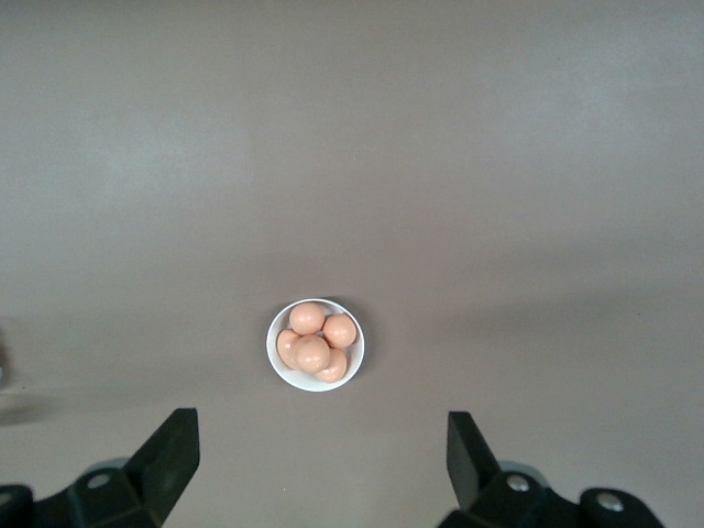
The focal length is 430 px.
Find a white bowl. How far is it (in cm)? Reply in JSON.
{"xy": [306, 382], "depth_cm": 53.0}
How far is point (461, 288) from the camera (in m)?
0.548
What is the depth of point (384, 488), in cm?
60.4
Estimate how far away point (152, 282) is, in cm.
55.1
